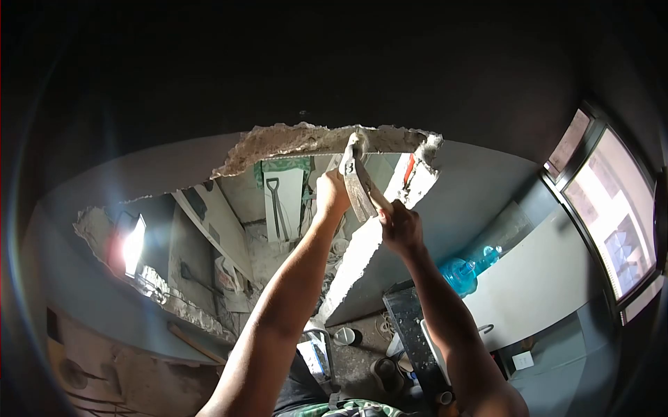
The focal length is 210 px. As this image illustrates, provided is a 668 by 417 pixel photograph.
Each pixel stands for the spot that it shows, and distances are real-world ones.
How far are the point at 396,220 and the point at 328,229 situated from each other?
13.1cm

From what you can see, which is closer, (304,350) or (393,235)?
(393,235)

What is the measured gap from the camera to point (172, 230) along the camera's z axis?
1192 mm

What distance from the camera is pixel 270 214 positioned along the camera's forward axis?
2.440 metres

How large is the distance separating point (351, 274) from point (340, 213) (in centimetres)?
65.5

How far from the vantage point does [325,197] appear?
1.394 ft

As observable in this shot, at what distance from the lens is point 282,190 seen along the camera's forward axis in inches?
93.20

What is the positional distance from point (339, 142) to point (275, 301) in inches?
13.24

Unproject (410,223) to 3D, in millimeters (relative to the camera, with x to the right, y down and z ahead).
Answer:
(125, 4, 398)

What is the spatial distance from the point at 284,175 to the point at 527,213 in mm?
2326

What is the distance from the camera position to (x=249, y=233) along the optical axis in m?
3.013

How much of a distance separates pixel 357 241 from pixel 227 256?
60.51 inches

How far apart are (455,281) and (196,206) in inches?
72.54

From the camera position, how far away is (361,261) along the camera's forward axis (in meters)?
0.889

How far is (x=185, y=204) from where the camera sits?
1091mm

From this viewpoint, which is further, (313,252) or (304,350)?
(304,350)

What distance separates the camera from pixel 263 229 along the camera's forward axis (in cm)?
303.3

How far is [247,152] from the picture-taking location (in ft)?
1.061

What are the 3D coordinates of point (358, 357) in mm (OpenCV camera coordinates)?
(152, 1543, 2048)

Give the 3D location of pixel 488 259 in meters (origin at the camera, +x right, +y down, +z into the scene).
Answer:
(1.109, 0.301, 1.367)
